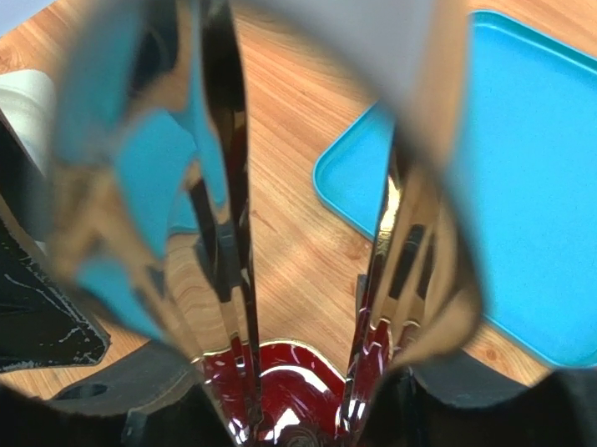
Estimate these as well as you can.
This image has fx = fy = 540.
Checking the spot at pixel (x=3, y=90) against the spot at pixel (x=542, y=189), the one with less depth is the spot at pixel (x=542, y=189).
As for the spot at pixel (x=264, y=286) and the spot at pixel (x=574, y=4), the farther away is the spot at pixel (x=574, y=4).
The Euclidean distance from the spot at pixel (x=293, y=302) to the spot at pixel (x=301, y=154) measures 97 millimetres.
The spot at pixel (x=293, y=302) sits 297 millimetres from the camera.
